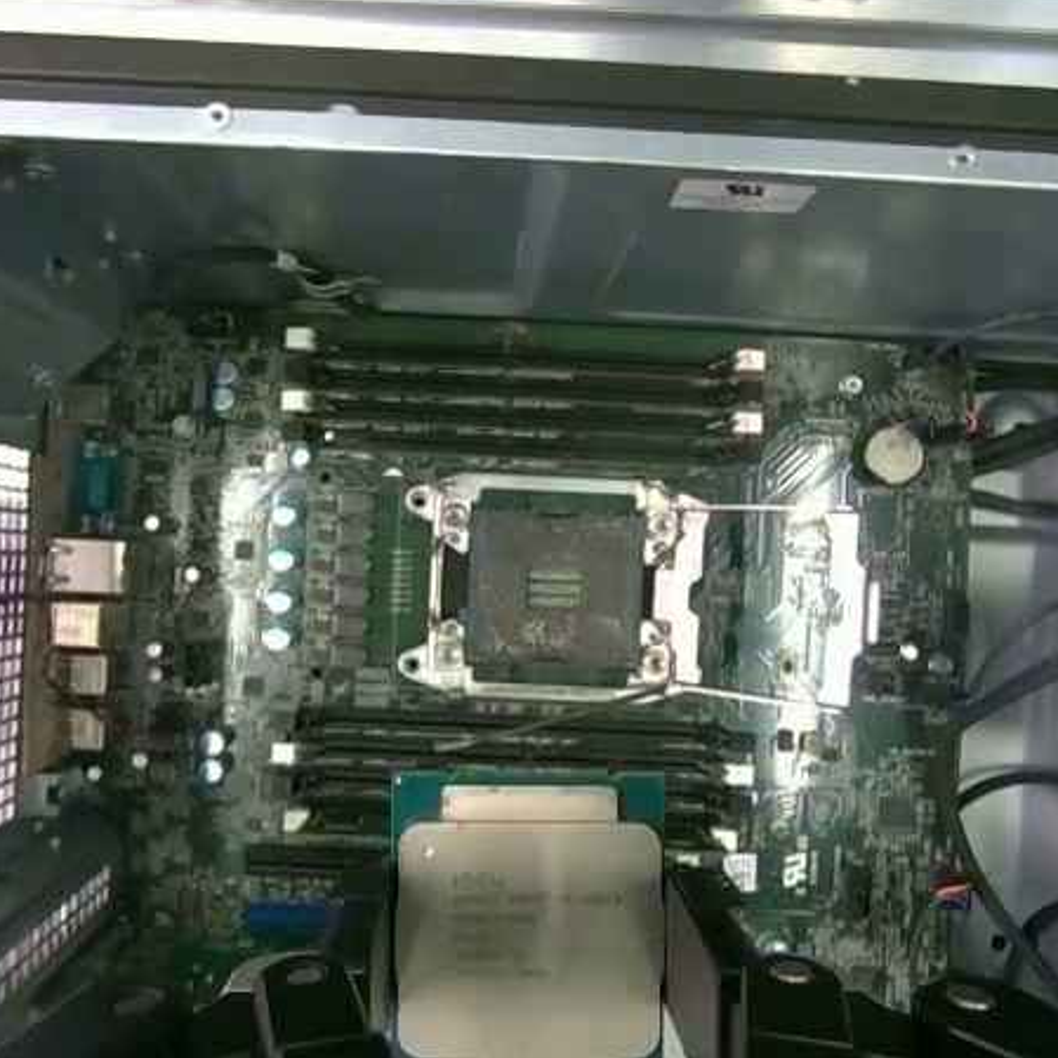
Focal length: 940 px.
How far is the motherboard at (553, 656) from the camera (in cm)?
31.6
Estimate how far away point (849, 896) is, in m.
0.321
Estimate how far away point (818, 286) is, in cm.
27.3
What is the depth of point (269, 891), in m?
0.318
